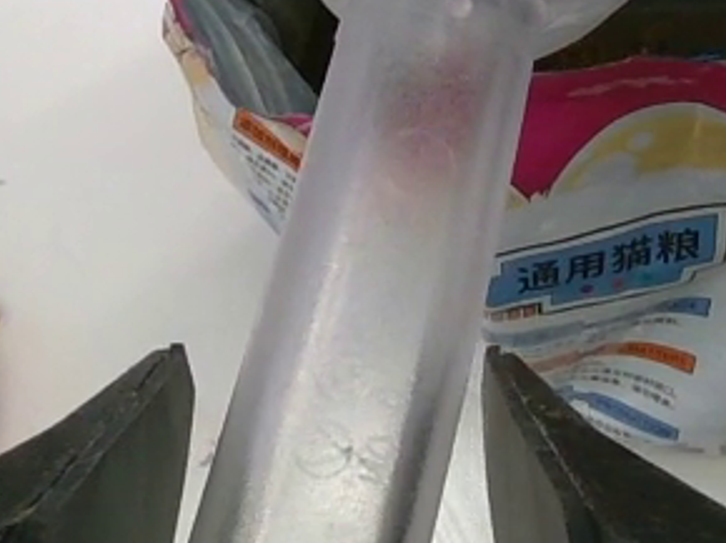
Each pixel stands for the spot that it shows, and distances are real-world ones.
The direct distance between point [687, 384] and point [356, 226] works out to 21.4 cm.
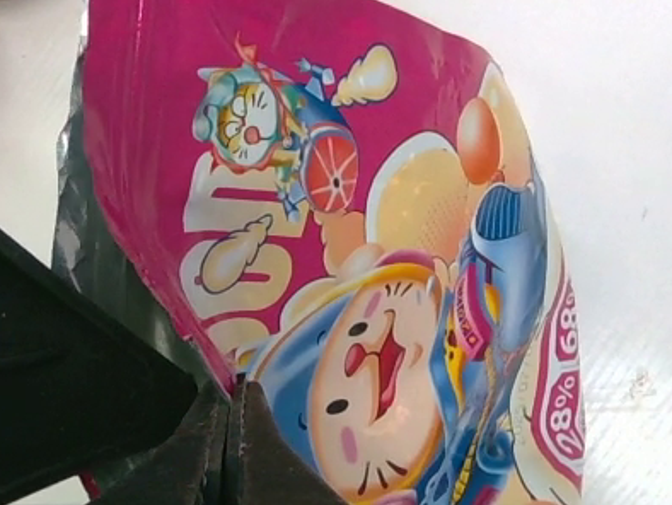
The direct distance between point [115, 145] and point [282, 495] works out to 7.8 cm.
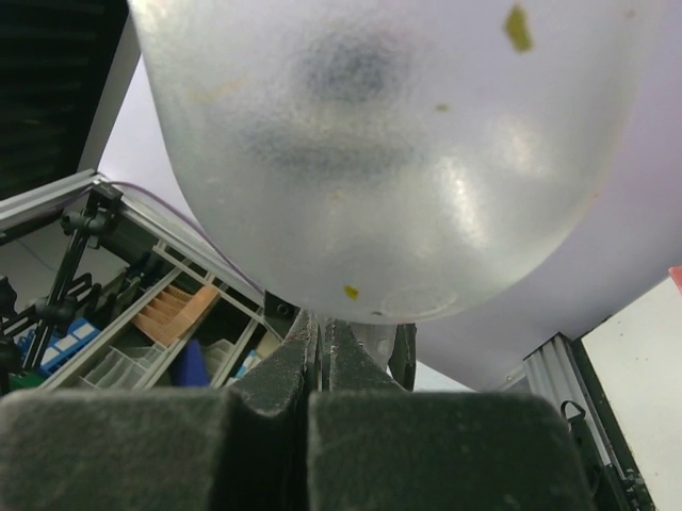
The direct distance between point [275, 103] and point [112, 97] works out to 253.4 cm.
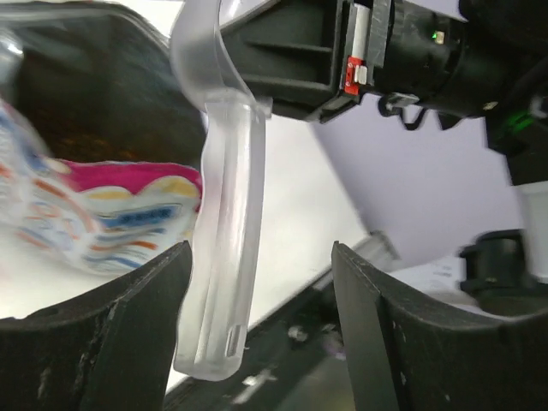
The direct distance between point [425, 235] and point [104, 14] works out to 77.0 cm.
